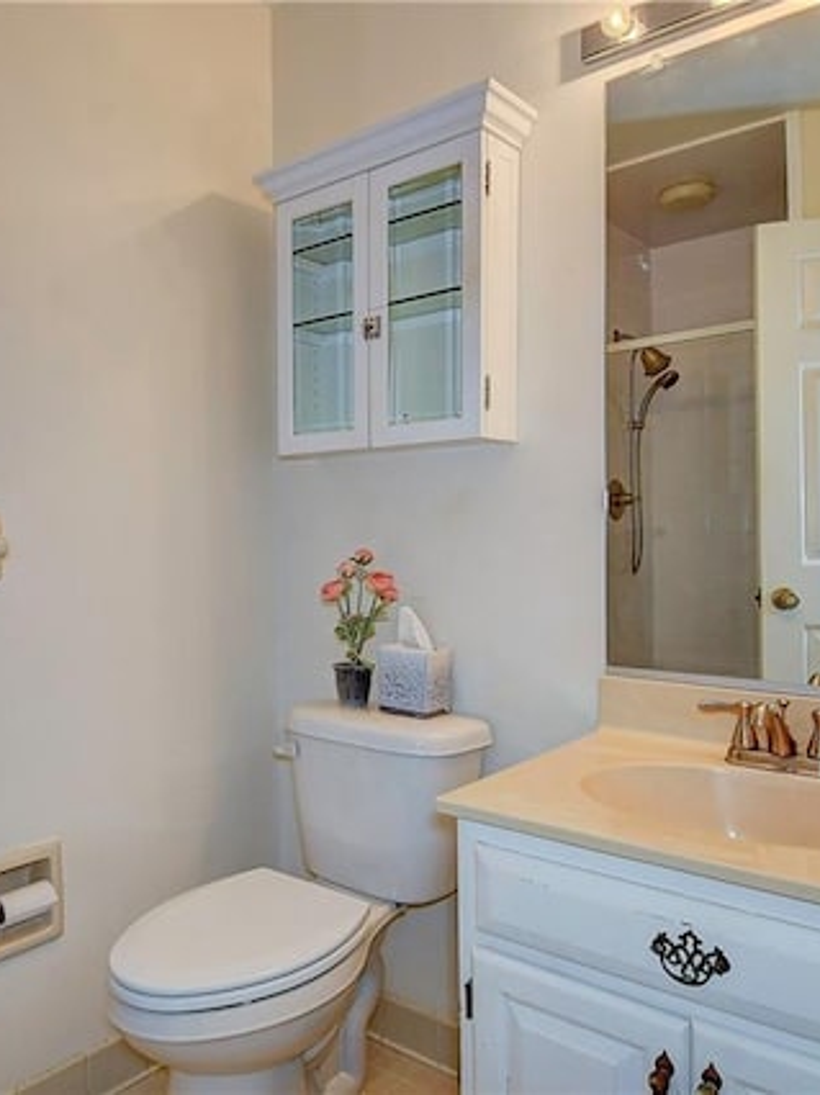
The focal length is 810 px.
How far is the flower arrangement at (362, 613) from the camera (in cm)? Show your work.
Edge pixels: (388, 571), (343, 659)
Actual span ~ 21.5 cm
Span in the image = sqrt((388 - 343)**2 + (659 - 571)**2) = 99 px
Distance from the camera = focal length * actual span / span in the image = 810 * 21.5 / 99 = 175.9 cm
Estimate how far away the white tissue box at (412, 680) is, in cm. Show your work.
Edge pixels: (372, 680), (452, 680)
Actual span ~ 16.0 cm
Span in the image = 452 - 372 = 80 px
Distance from the camera = focal length * actual span / span in the image = 810 * 16.0 / 80 = 162.0 cm
